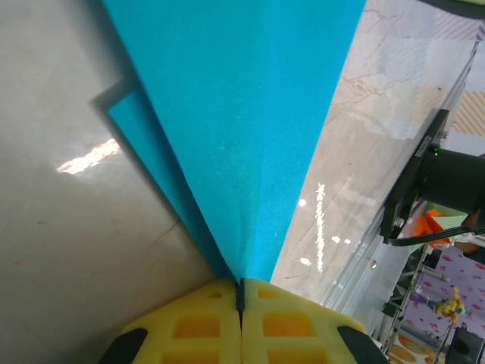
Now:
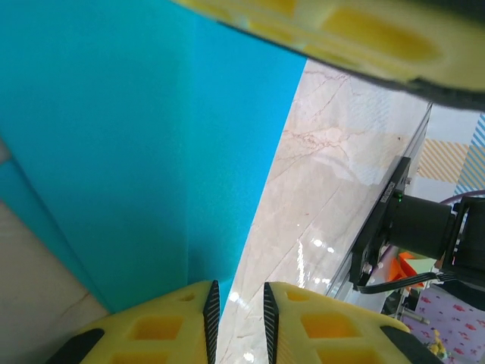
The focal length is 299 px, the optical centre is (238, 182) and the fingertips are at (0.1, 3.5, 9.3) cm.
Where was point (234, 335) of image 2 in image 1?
[282, 276]
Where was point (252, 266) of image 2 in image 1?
[301, 211]
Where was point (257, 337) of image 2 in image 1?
[301, 280]
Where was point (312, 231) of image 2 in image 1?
[353, 182]
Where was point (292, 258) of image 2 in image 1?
[334, 207]
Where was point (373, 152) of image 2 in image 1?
[414, 102]
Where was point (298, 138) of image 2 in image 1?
[348, 83]
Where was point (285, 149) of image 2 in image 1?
[337, 95]
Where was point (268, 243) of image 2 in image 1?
[316, 189]
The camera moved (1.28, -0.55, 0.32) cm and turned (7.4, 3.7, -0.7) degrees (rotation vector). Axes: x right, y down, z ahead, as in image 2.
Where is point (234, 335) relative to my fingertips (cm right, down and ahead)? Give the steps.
Match in image 1: (282, 276)
Lens distortion: small
With the camera's turn undone = (282, 276) rotated by (-7.4, -3.7, 0.7) degrees = (263, 320)
Parallax in x = 263 - 234 = 29 px
Pixels from centre = 263 - 238 = 25 px
Depth = (focal length * move right - pixels from centre * move ahead) / parallax = (299 * 1.28 - 25 * 0.32) / 29 = (382.72 - 8) / 29 = 374.72 / 29 = 12.9 cm
Right of the camera = (x - centre x) * depth / focal length = (234 - 238) * 12.9 / 299 = -0.2 cm
Down from the camera = (y - centre y) * depth / focal length = (335 - 182) * 12.9 / 299 = 6.6 cm
From the fingertips = (right, down, depth) - fingertips = (-0.2, 6.6, 12.9) - (0.1, 3.5, 9.3) = (-0.3, 3.1, 3.6) cm
Between the fingers? no
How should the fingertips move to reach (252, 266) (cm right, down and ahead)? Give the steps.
Match in image 1: (301, 211)
Lens distortion: small
With the camera's turn undone = (301, 211) rotated by (-7.4, -3.7, 0.7) degrees = (282, 251)
Parallax in x = 282 - 252 = 30 px
Pixels from centre = 282 - 238 = 44 px
Depth = (focal length * move right - pixels from centre * move ahead) / parallax = (299 * 1.28 - 44 * 0.32) / 30 = (382.72 - 14.08) / 30 = 368.64 / 30 = 12.3 cm
Right of the camera = (x - centre x) * depth / focal length = (252 - 238) * 12.3 / 299 = 0.6 cm
Down from the camera = (y - centre y) * depth / focal length = (266 - 182) * 12.3 / 299 = 3.5 cm
From the fingertips = (right, down, depth) - fingertips = (0.6, 3.5, 12.3) - (0.1, 3.5, 9.3) = (0.5, 0.0, 3.0) cm
Between the fingers? no
